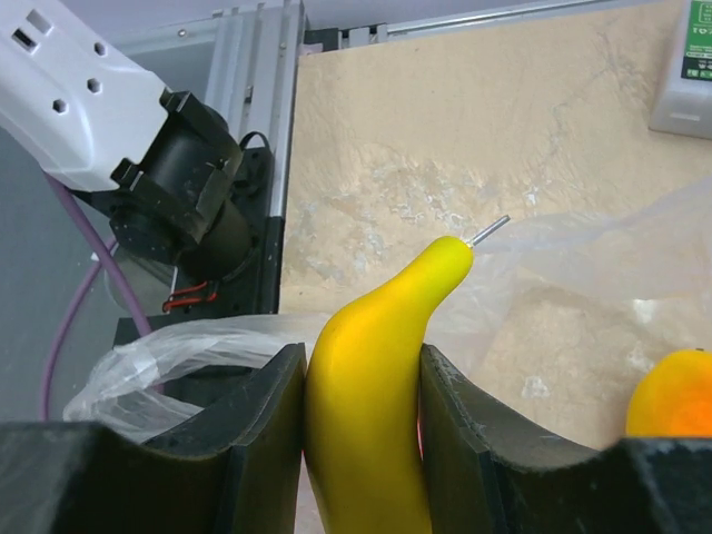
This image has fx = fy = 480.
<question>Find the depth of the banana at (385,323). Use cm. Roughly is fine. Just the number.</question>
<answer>13</answer>
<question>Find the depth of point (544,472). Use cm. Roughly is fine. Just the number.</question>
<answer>4</answer>
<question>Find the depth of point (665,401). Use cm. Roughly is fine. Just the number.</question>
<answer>25</answer>
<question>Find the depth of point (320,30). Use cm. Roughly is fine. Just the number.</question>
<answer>52</answer>
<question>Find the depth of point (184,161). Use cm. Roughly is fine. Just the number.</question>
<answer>27</answer>
